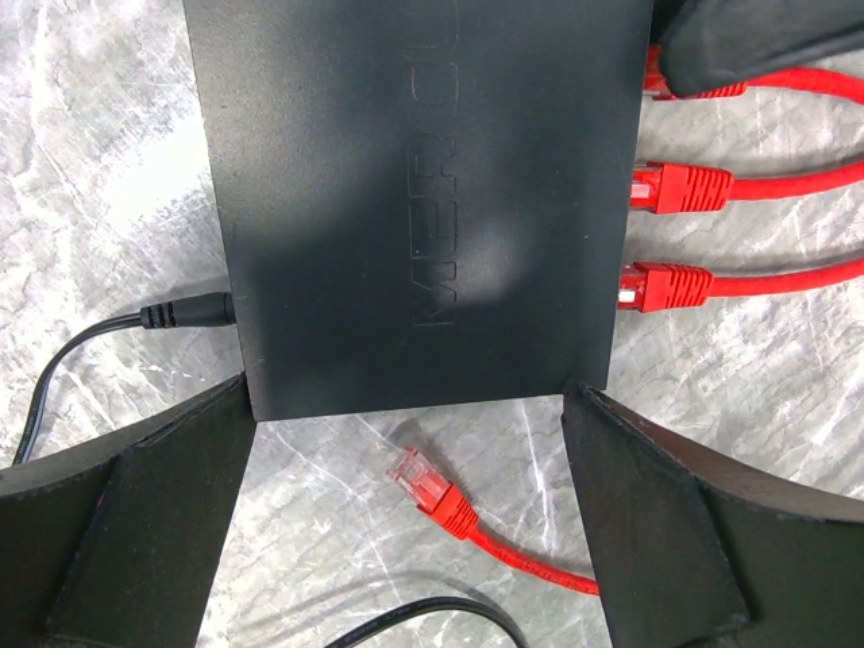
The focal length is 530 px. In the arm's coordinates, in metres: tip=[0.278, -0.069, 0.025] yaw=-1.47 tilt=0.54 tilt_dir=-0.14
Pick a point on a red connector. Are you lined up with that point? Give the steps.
Red connector: pixel (439, 498)
Where the gripper would land: (409, 390)
Offset right in the image ≈ 0.011 m
Offset up in the image ≈ -0.044 m
Image right, in the arm's axes = (cos(yaw), sin(yaw)) = (cos(-1.47), sin(-1.47)) = (0.101, -0.995)
Image up, in the arm's axes = (-sin(yaw), cos(yaw)) = (0.995, 0.101)
Move = offset right × image right + offset up × image up = 0.011 × (0.101, -0.995) + (-0.044) × (0.995, 0.101) = (-0.043, -0.015) m
Goal = tip + move = (0.278, -0.069) + (-0.043, -0.015) = (0.235, -0.084) m
Distance to move = √((-0.043)² + (-0.015)²) = 0.046 m
Lined up (within 0.02 m)? 0.046 ≥ 0.02, so no
